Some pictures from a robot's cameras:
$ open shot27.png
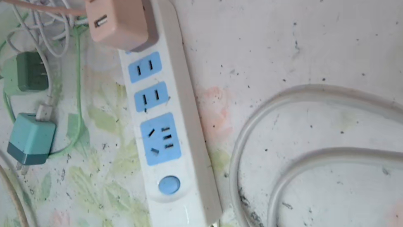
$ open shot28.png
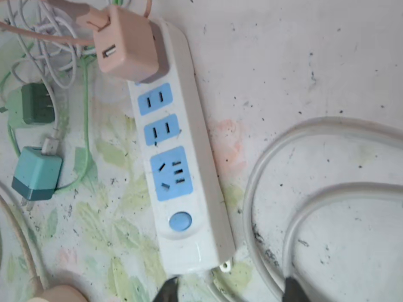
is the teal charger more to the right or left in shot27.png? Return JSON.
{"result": "left"}
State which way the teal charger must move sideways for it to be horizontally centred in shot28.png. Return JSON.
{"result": "right"}
